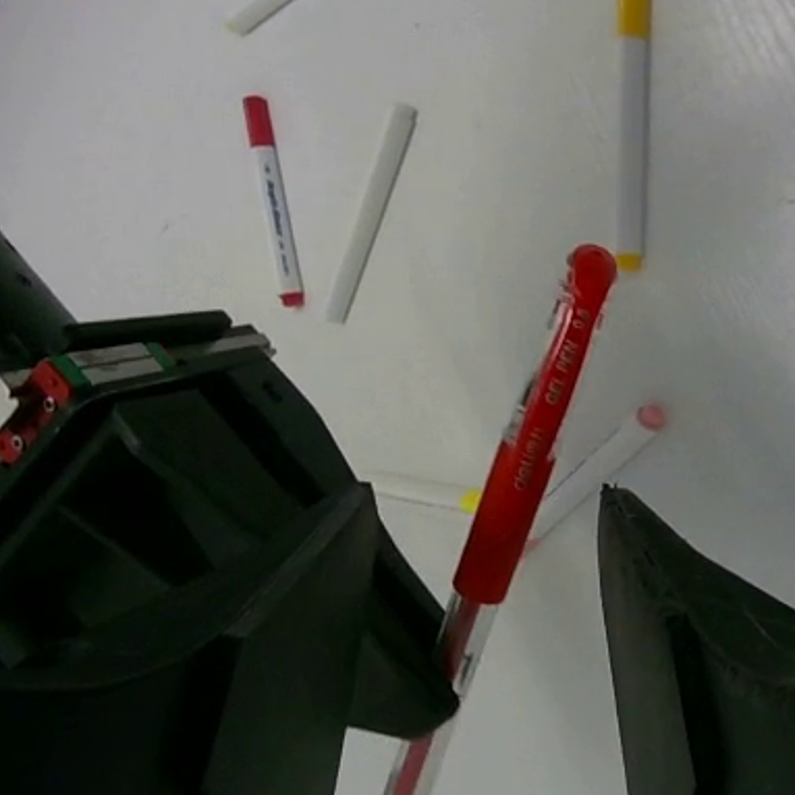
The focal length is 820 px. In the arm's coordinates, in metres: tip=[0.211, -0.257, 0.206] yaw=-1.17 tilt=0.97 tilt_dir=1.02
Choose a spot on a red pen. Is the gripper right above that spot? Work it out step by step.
Red pen: at (524, 457)
Spot straight below the gripper: (479, 506)
Error right in the image ~ 0.010 m
Error up in the image ~ 0.010 m
Image right, in the arm's axes = (cos(yaw), sin(yaw)) = (cos(-1.17), sin(-1.17)) = (0.390, -0.921)
Image up, in the arm's axes = (-sin(yaw), cos(yaw)) = (0.921, 0.390)
Move = error right * image right + error up * image up = 0.010 * (0.390, -0.921) + 0.010 * (0.921, 0.390) = (0.013, -0.005) m
New position = tip + move = (0.211, -0.257) + (0.013, -0.005) = (0.224, -0.262) m
Length of the move = sqrt(0.013**2 + (-0.005)**2) = 0.014 m
Lined up (within 0.02 m)? 0.014 < 0.02, so yes
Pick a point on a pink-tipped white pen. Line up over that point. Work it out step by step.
Pink-tipped white pen: at (256, 108)
Spot straight below the gripper: (479, 506)
Error right in the image ~ -0.323 m
Error up in the image ~ 0.145 m
Image right, in the arm's axes = (cos(yaw), sin(yaw)) = (cos(-1.17), sin(-1.17)) = (0.390, -0.921)
Image up, in the arm's axes = (-sin(yaw), cos(yaw)) = (0.921, 0.390)
Move = error right * image right + error up * image up = -0.323 * (0.390, -0.921) + 0.145 * (0.921, 0.390) = (0.008, 0.354) m
New position = tip + move = (0.211, -0.257) + (0.008, 0.354) = (0.219, 0.097) m
Length of the move = sqrt(0.008**2 + 0.354**2) = 0.354 m
Lined up before moving (within 0.02 m)? 0.354 >= 0.02, so no
